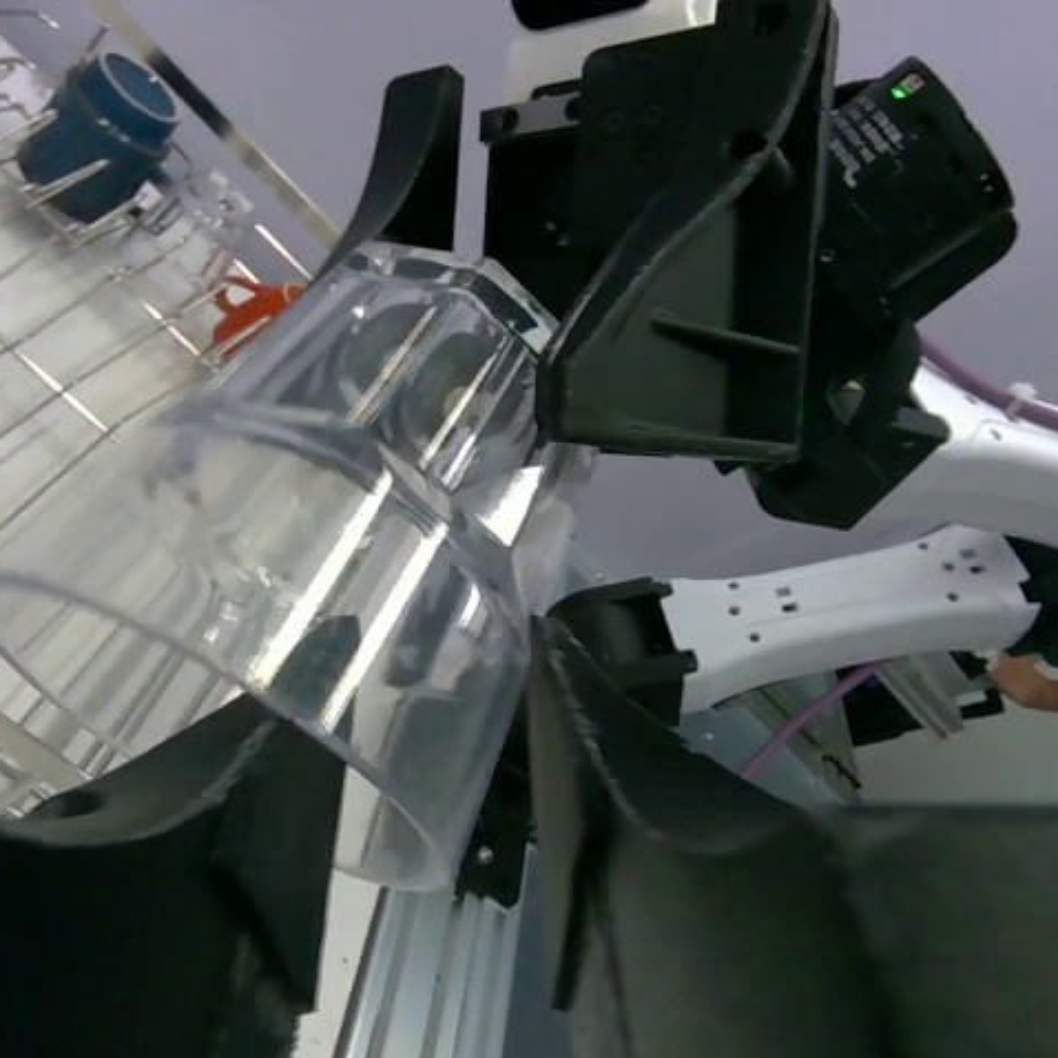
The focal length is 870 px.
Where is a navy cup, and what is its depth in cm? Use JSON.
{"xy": [102, 122], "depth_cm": 46.7}
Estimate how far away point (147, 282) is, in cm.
56.1
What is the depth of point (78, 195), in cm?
49.1
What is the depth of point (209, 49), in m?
0.626
